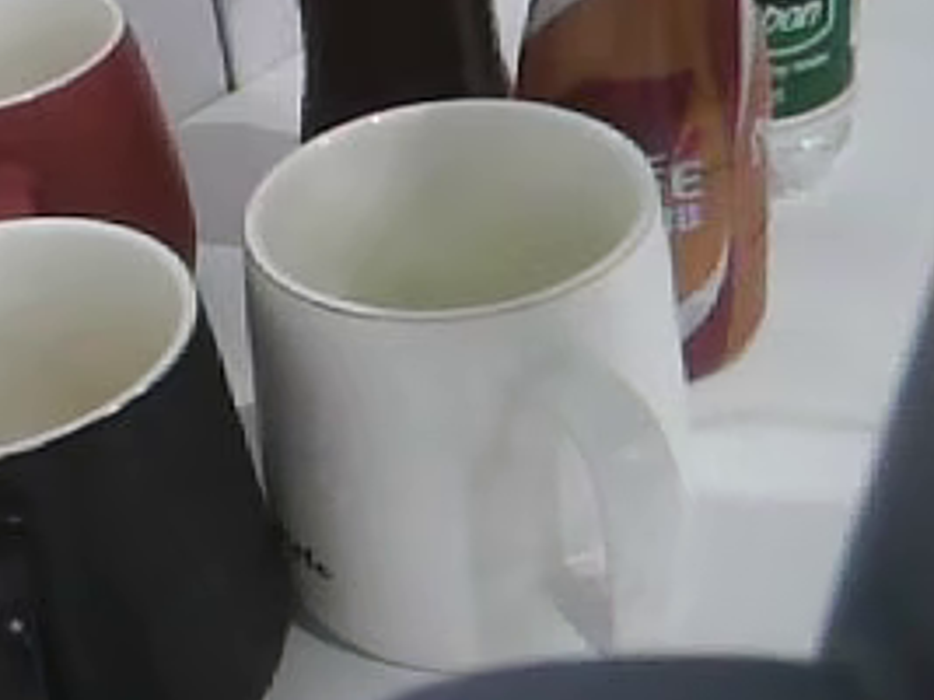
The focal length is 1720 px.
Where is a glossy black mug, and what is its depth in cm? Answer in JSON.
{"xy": [29, 516], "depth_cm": 30.0}
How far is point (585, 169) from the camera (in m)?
0.35
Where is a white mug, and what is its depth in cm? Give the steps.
Pixel: (460, 407)
Edge pixels: (255, 403), (680, 366)
Span in pixels = sqrt((680 - 255)^2 + (403 - 366)^2) = 427 px
Actual span ≈ 8.4 cm
Depth = focal length * actual span / span in pixels = 1720 * 8.4 / 427 = 33.8 cm
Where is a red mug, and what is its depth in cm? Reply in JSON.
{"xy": [1, 124], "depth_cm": 42.1}
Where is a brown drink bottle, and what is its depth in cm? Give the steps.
Pixel: (652, 26)
Edge pixels: (526, 19), (757, 19)
Span in pixels = 757 - 526 = 231 px
Actual span ≈ 5.2 cm
Depth = focal length * actual span / span in pixels = 1720 * 5.2 / 231 = 38.7 cm
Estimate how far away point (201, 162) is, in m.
0.57
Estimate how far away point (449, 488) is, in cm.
32.9
